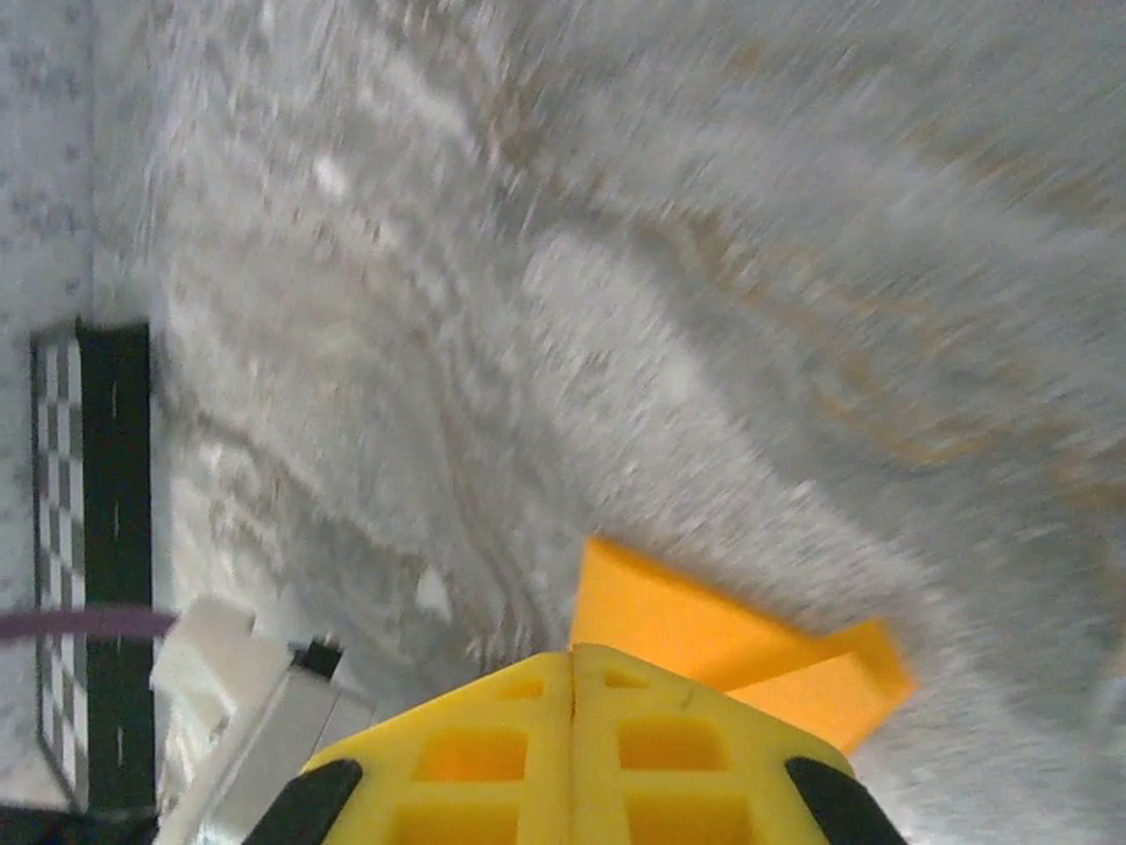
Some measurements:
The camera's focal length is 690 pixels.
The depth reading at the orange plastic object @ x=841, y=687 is 0.139 m.
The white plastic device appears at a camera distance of 0.147 m.
